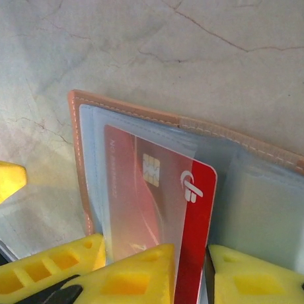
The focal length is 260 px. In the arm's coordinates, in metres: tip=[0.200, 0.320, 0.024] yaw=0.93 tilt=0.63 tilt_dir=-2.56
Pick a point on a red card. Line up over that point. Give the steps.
Red card: at (199, 199)
Spot straight below the gripper: (190, 257)
Offset right in the picture ≈ 0.004 m
Offset up in the picture ≈ 0.024 m
Picture right, in the arm's axes = (cos(yaw), sin(yaw)) = (cos(0.93), sin(0.93)) = (0.598, 0.802)
Picture up, in the arm's axes = (-sin(yaw), cos(yaw)) = (-0.802, 0.598)
Move = offset right * picture right + offset up * picture up = 0.004 * (0.598, 0.802) + 0.024 * (-0.802, 0.598) = (-0.017, 0.018) m
Target = tip + move = (0.200, 0.320) + (-0.017, 0.018) = (0.183, 0.338) m
Distance to move = sqrt((-0.017)^2 + 0.018^2) = 0.025 m
Lined up to begin with (within 0.02 m)? 0.025 >= 0.02, so no
